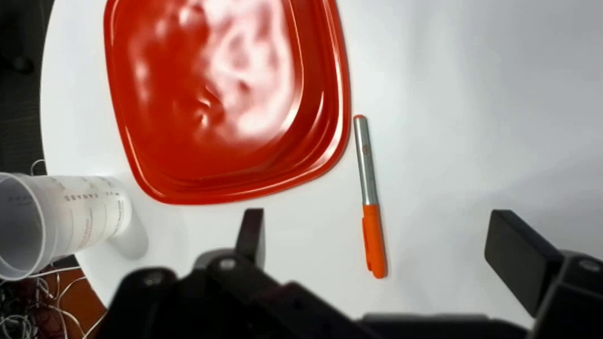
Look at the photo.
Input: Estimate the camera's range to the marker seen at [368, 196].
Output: The depth is 0.345 metres.
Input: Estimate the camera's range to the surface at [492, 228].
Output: The depth is 0.155 metres.
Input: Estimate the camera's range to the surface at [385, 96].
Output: The depth is 0.341 metres.
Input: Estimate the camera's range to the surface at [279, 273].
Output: The depth is 0.387 metres.
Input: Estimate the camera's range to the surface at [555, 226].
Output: The depth is 0.303 metres.
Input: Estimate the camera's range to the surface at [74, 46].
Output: The depth is 0.451 metres.
